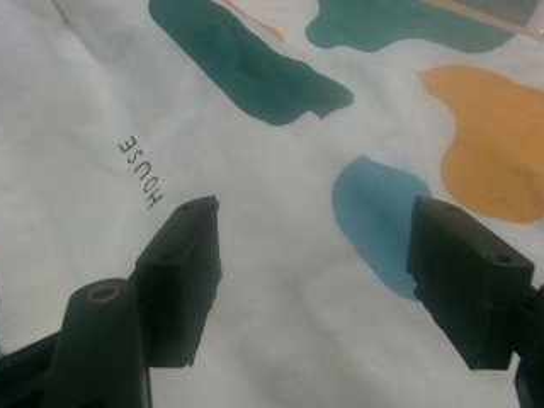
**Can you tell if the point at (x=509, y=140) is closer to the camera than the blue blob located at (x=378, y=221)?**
No

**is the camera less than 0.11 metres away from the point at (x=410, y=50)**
No

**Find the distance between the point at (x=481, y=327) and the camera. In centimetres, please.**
7.1 centimetres

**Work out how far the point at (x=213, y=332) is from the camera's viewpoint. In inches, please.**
5.8 inches

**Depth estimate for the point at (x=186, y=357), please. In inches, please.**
2.9 inches

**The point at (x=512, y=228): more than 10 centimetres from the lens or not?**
Yes

